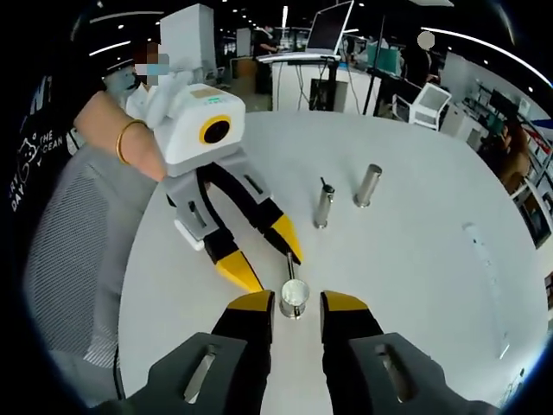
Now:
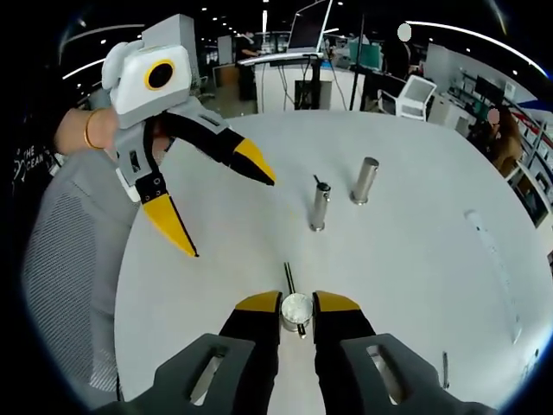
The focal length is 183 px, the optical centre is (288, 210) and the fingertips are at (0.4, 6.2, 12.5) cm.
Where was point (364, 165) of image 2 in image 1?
[368, 171]
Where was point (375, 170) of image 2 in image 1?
[378, 177]
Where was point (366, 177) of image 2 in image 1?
[370, 183]
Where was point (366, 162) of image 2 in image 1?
[371, 169]
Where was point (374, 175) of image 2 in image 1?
[377, 181]
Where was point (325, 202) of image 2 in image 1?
[328, 203]
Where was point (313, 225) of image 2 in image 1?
[316, 222]
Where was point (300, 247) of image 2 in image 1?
[302, 241]
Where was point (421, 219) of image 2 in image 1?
[419, 226]
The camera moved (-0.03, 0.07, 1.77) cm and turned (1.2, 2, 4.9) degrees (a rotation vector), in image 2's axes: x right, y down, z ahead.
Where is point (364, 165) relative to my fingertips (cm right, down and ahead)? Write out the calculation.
Match in image 1: (368, 171)
Lens distortion: small
Without the rotation = (368, 171) rotated by (-1.2, -2, -4.9) degrees = (357, 169)
Parallax in x = 357 - 364 = -7 px, too small to triangulate
Depth by eye ≈ 19.7 cm
Right of the camera ≈ 8.9 cm
Down from the camera ≈ -5.2 cm
Offset = (right, down, depth) - fingertips = (8.9, -5.2, 19.7) - (0.4, 6.2, 12.5) = (8.5, -11.4, 7.2) cm
Is that point where the fingertips would close? no
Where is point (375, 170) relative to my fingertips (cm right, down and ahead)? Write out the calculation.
Match in image 1: (378, 177)
Lens distortion: small
Without the rotation = (378, 177) rotated by (-1.2, -2, -4.9) degrees = (367, 174)
Parallax in x = 367 - 375 = -8 px, too small to triangulate
Depth by eye ≈ 19.3 cm
Right of the camera ≈ 10.2 cm
Down from the camera ≈ -4.6 cm
Offset = (right, down, depth) - fingertips = (10.2, -4.6, 19.3) - (0.4, 6.2, 12.5) = (9.8, -10.8, 6.8) cm
Is that point where the fingertips would close? no
